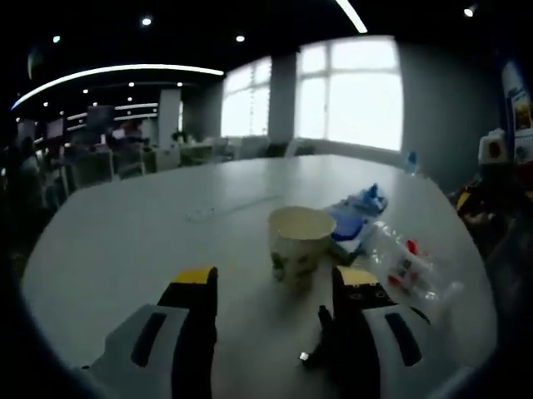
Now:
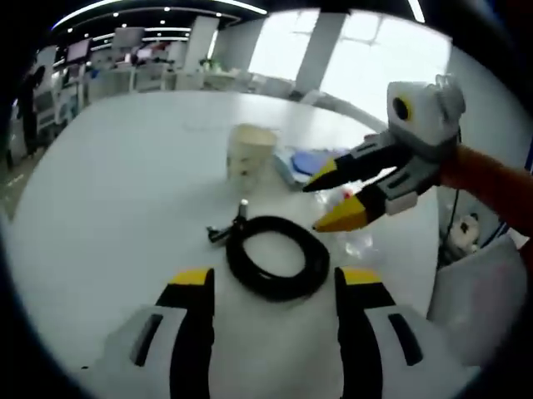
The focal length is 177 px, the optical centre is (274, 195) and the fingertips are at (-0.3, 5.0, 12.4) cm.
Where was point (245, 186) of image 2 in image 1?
[302, 284]
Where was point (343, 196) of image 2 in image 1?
[406, 247]
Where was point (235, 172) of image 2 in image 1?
[290, 274]
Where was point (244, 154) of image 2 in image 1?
[301, 252]
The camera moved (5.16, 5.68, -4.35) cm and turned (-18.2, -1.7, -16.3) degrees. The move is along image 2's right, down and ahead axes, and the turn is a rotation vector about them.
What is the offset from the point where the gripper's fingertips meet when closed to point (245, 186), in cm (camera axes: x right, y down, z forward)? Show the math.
In image 1: (302, 284)
Lens distortion: too large to triangulate
Depth by eye ≈ 23.8 cm
Right of the camera = (x − centre x) × depth ÷ focal length = (245 − 274) × 23.8 ÷ 177 = -3.9 cm
Down from the camera = (y − centre y) × depth ÷ focal length = (186 − 195) × 23.8 ÷ 177 = -1.2 cm
Offset = (right, down, depth) − fingertips = (-3.9, -1.2, 23.8) − (-0.3, 5.0, 12.4) = (-3.6, -6.2, 11.4) cm
Between the fingers? no
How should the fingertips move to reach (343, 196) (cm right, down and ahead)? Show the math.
In image 1: (406, 247)
Lens distortion: too large to triangulate
Depth by eye ≈ 22.0 cm
Right of the camera ≈ 9.1 cm
Down from the camera ≈ 0.2 cm
Offset = (right, down, depth) − fingertips = (9.1, 0.2, 22.0) − (-0.3, 5.0, 12.4) = (9.4, -4.8, 9.6) cm
Between the fingers? no
